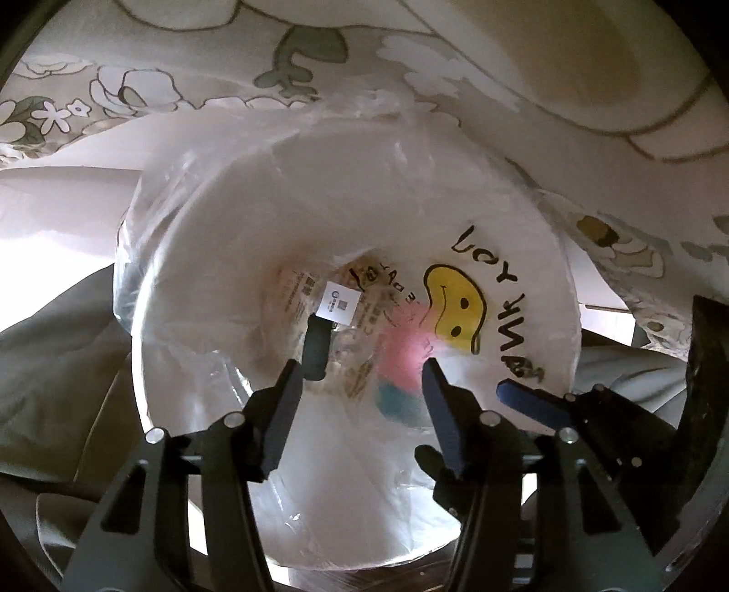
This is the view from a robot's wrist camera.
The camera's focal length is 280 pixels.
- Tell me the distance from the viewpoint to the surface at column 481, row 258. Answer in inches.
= 7.3
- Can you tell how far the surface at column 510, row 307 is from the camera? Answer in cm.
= 18.9
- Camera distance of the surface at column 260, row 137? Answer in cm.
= 8.0
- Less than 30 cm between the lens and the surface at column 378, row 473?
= Yes.
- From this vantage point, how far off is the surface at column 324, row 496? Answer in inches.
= 6.4
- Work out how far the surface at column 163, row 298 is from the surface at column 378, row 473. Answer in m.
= 0.200
